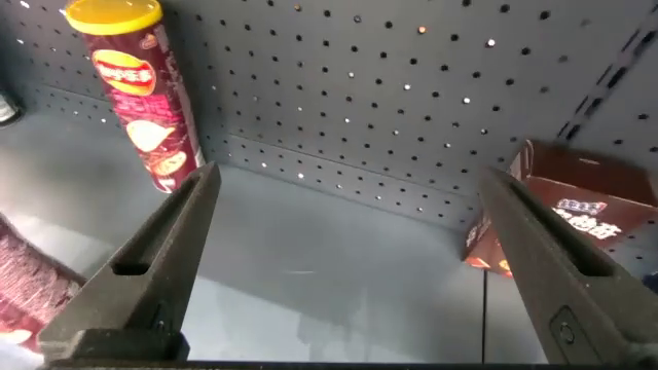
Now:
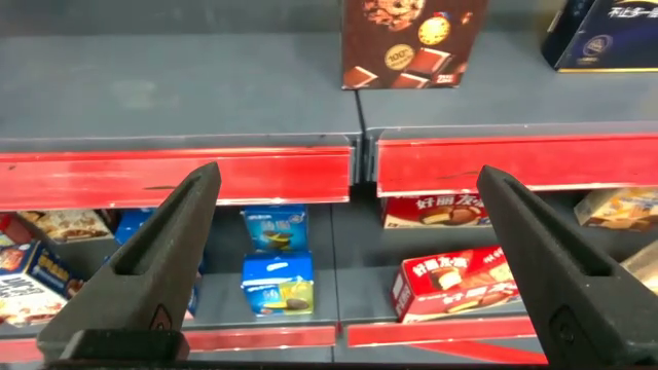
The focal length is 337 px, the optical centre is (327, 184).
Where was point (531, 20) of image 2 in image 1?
out of view
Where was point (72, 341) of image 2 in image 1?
on the gripper
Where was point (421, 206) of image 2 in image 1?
out of view
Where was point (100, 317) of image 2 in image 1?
on the gripper
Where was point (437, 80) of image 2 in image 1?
out of view
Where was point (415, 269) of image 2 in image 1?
out of view
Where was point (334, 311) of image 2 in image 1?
out of view
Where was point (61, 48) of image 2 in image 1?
[225, 314]
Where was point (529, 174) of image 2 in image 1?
out of view
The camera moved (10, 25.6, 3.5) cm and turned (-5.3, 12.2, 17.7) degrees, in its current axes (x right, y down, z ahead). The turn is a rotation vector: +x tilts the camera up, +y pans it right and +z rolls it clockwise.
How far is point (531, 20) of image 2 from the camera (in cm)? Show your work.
In image 1: out of view, so can't triangulate
Depth by eye ~ 31.8 cm
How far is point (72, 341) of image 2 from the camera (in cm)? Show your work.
In image 1: it moves with the camera, so can't triangulate
Depth by eye ~ 6.0 cm
